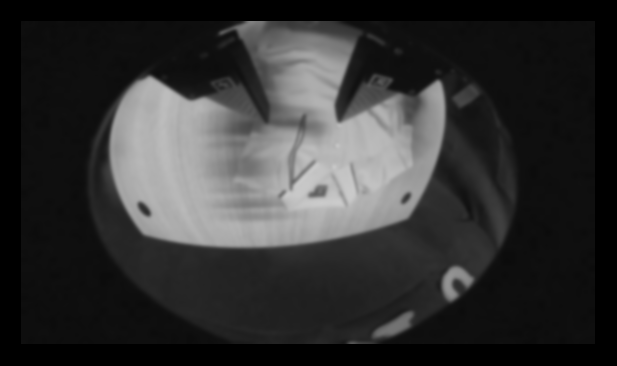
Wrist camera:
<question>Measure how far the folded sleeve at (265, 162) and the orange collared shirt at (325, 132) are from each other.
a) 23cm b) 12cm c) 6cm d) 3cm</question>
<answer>b) 12cm</answer>
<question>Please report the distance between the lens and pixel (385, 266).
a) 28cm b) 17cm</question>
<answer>a) 28cm</answer>
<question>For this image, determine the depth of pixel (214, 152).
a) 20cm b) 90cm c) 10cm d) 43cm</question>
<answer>a) 20cm</answer>
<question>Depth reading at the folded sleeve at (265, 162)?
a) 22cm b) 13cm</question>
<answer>a) 22cm</answer>
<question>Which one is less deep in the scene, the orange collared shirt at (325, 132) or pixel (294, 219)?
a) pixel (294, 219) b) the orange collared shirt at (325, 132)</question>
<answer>b) the orange collared shirt at (325, 132)</answer>
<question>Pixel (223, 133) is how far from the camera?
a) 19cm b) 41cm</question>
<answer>a) 19cm</answer>
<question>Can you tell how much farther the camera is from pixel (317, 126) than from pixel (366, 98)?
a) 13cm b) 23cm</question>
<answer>a) 13cm</answer>
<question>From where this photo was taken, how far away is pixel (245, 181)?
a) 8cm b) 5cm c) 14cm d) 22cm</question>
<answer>d) 22cm</answer>
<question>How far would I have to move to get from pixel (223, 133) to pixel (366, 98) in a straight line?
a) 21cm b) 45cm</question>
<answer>a) 21cm</answer>
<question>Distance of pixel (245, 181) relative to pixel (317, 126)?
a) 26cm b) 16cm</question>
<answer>b) 16cm</answer>
